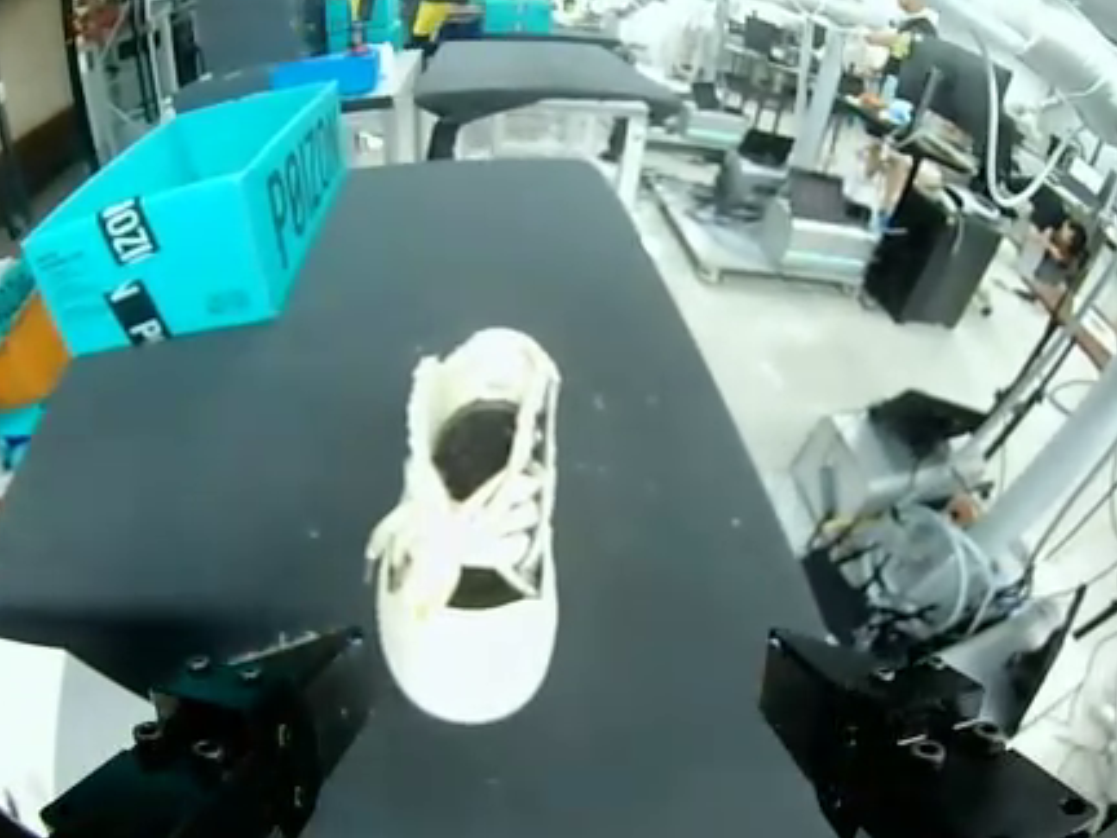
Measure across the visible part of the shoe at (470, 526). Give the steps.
Real span ≈ 8.9 cm
Endpoints: (376, 525), (552, 527)
Span in the image = √((552 − 376)² + (527 − 525)²) = 176 px
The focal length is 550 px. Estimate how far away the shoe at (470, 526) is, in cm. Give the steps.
Distance = focal length × real span / span in the image = 550 × 8.9 / 176 = 27.8 cm
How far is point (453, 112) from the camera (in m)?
1.196
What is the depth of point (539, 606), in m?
0.269
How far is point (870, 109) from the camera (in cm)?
179.0
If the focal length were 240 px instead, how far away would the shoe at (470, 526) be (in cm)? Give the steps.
Distance = focal length × real span / span in the image = 240 × 8.9 / 176 = 12.1 cm
